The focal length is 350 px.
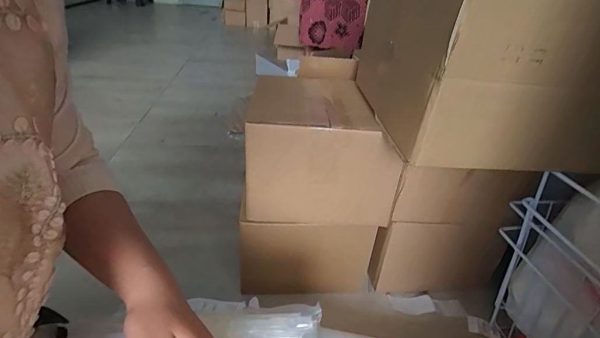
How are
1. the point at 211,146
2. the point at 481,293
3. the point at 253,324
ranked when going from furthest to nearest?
the point at 211,146 > the point at 481,293 > the point at 253,324

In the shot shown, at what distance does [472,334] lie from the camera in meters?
0.59

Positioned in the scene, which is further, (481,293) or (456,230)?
(481,293)

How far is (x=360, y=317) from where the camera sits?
2.065 ft

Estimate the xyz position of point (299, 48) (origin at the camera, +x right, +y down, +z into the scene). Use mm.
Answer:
(-2, -637, 1853)

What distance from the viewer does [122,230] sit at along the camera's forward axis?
0.30m

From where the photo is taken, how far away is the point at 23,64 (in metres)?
0.21

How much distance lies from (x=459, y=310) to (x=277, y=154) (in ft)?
1.48

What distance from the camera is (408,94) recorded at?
727mm

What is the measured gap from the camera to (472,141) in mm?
382

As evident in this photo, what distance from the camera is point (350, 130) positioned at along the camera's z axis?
0.47 meters

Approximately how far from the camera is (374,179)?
19.19 inches

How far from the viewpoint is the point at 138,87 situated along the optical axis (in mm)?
1519

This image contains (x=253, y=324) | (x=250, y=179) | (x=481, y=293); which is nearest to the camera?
(x=253, y=324)

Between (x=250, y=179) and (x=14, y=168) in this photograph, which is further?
(x=250, y=179)

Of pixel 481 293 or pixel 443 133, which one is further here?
pixel 481 293

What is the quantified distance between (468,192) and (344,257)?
221 mm

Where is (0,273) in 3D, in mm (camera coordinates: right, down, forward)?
(-169, 59, 197)

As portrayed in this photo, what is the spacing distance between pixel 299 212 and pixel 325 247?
0.09 metres

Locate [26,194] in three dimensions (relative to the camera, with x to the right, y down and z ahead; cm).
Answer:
(-16.8, 1.6, 21.5)

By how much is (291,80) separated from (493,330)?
564 millimetres

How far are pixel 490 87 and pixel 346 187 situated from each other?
22.6 cm

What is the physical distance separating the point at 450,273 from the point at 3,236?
2.140ft
